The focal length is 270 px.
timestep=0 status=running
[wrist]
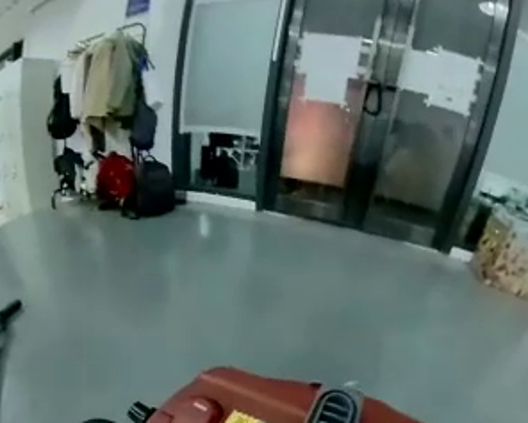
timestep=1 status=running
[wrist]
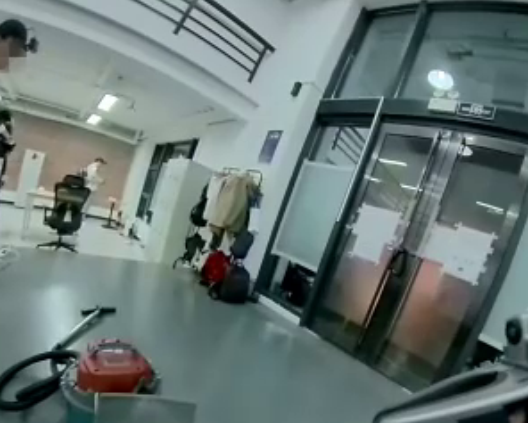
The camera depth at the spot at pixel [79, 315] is 1.72 m.
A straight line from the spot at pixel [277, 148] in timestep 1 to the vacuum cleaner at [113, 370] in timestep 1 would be 3.26 m long.
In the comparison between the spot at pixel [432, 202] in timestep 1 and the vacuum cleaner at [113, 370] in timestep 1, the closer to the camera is the vacuum cleaner at [113, 370] in timestep 1.
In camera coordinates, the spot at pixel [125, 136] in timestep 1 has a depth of 7.72 m.
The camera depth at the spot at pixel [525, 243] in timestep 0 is 1.23 m.
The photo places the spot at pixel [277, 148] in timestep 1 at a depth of 3.62 m.
